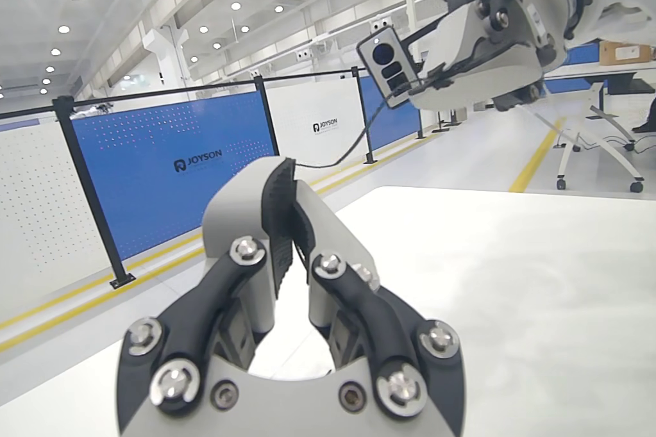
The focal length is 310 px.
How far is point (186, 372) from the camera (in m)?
0.061
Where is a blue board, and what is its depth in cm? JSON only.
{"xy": [158, 163], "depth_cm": 206.9}
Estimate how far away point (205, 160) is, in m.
2.285
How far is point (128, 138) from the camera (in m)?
1.947
